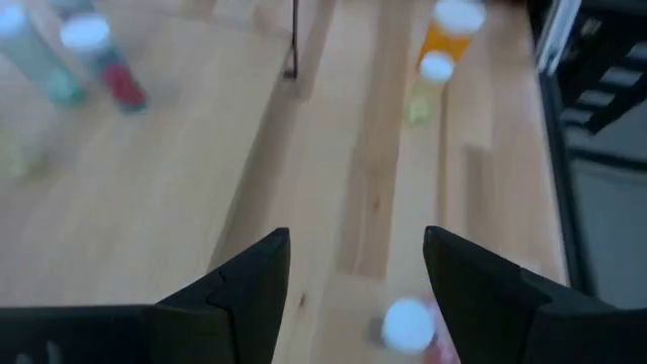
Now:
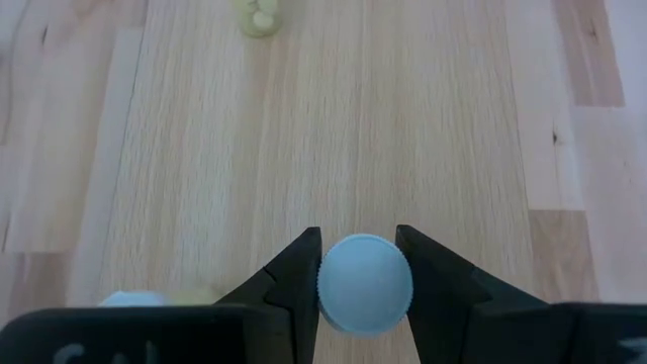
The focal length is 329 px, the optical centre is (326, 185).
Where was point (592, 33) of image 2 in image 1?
[375, 206]
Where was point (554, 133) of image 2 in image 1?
[303, 298]
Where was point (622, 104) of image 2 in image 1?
[382, 277]
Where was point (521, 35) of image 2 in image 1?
[307, 198]
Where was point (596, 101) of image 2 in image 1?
[357, 271]
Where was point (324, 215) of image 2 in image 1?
out of view
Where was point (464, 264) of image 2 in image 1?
on the gripper
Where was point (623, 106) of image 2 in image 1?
[382, 279]
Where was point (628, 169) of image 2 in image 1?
[366, 345]
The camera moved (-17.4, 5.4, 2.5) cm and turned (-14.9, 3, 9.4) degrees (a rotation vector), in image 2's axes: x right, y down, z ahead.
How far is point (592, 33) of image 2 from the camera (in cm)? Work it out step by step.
Same point in image 1: (375, 206)
Lens distortion: small
Without the rotation = (375, 206) rotated by (14.9, -3, -9.4) degrees = (354, 113)
Shift in x = 354 − 592 = -238 px
Pixels from centre = 354 − 326 = 28 px
Depth = (focal length × move right − pixels from centre × move ahead) ÷ shift = (329 × (-17.4) − 28 × 2.5) ÷ (-238) = (-5724.6 − 70) ÷ (-238) = -5794.6 ÷ (-238) = 24.3 cm
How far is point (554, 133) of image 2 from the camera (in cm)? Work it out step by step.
Same point in image 1: (303, 298)
Lens distortion: small
Without the rotation = (303, 298) rotated by (14.9, -3, -9.4) degrees = (298, 212)
Shift in x = 298 − 554 = -256 px
Pixels from centre = 298 − 326 = -28 px
Depth = (focal length × move right − pixels from centre × move ahead) ÷ shift = (329 × (-17.4) − (-28) × 2.5) ÷ (-256) = (-5724.6 − (-70)) ÷ (-256) = -5654.6 ÷ (-256) = 22.1 cm
